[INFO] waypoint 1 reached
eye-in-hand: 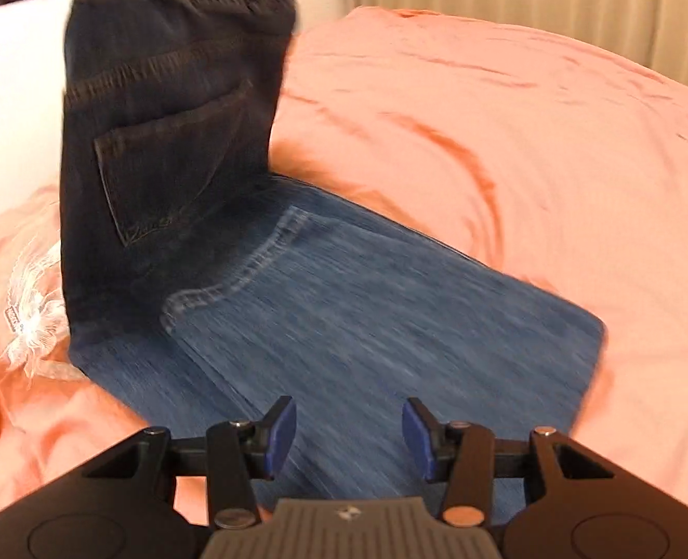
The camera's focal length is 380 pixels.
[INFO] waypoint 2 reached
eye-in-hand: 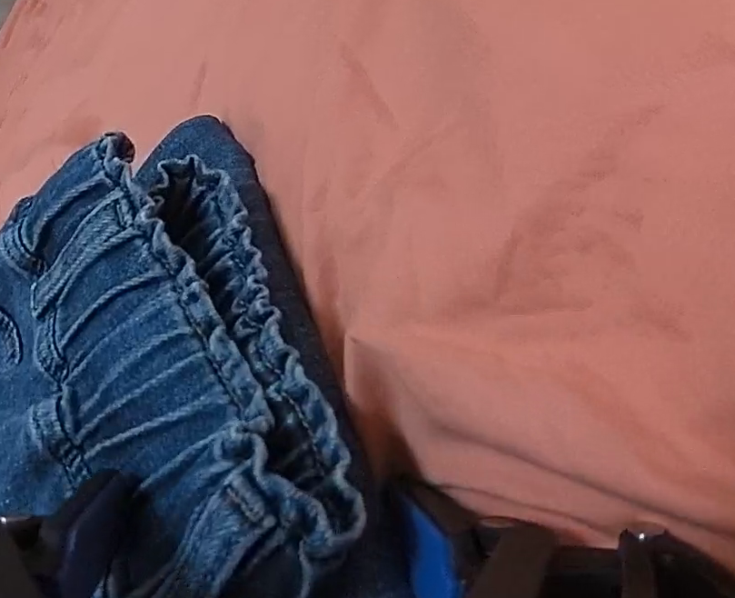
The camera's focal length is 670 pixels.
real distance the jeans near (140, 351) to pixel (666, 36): 12.7 centimeters.
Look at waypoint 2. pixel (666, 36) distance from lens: 10.9 centimeters.
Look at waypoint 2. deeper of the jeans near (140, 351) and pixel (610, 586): The jeans near (140, 351).
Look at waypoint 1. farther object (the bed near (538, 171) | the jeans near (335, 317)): The bed.
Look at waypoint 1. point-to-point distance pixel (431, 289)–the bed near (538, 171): 20.1 centimeters.
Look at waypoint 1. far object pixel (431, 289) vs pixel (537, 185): Pixel (537, 185).
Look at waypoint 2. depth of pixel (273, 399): 12.5 centimeters.
